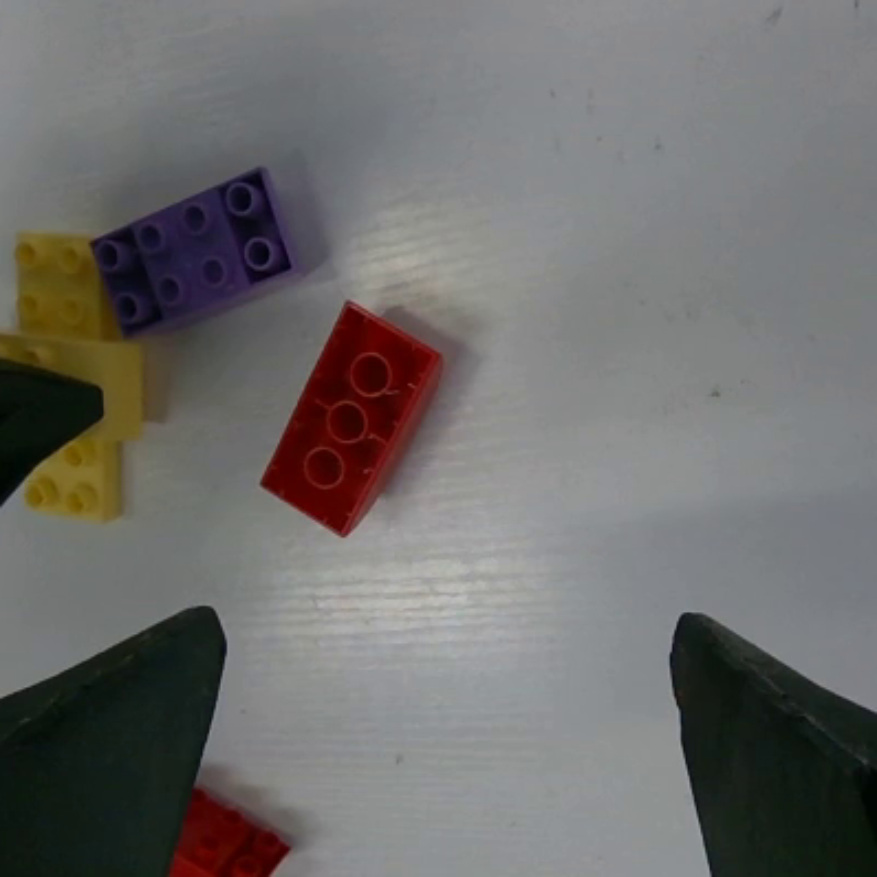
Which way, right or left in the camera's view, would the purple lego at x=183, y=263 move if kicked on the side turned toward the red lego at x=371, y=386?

Left.

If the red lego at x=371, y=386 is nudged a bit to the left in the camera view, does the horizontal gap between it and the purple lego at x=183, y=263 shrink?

Yes.

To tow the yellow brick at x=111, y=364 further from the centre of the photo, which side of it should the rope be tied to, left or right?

Left.

